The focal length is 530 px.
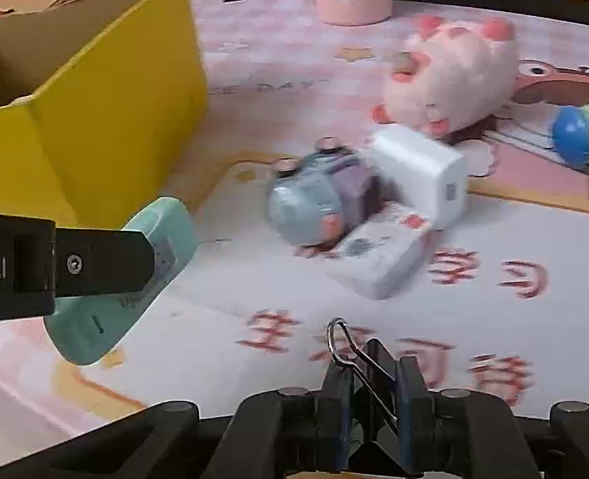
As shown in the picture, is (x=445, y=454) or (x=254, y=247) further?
(x=254, y=247)

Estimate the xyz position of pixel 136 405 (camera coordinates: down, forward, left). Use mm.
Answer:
(78, 241, 77)

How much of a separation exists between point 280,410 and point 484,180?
0.905ft

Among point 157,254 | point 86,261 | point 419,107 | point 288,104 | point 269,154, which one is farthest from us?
point 288,104

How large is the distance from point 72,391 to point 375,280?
0.541ft

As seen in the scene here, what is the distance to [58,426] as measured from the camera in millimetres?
237

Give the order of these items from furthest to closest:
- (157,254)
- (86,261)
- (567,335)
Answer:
1. (567,335)
2. (157,254)
3. (86,261)

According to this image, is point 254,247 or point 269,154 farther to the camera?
point 269,154

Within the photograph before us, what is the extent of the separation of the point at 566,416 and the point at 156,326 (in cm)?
23.1

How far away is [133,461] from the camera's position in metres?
0.071

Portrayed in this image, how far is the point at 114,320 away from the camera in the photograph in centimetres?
18.1

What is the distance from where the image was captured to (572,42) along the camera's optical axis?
0.485 meters

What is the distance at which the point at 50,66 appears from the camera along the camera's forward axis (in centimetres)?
44.7

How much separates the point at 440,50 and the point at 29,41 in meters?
0.363

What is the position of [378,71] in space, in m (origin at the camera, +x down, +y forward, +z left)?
(-0.152, 0.466, -0.073)

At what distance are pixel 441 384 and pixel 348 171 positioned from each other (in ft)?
0.415

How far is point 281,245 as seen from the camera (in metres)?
0.310

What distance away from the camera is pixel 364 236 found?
0.281 metres

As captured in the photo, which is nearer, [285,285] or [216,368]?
[216,368]

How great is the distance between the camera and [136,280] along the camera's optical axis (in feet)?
0.595

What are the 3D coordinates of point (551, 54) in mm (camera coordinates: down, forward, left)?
(-185, 466, -249)

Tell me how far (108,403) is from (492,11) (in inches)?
22.54

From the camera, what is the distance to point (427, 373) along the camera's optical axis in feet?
0.760
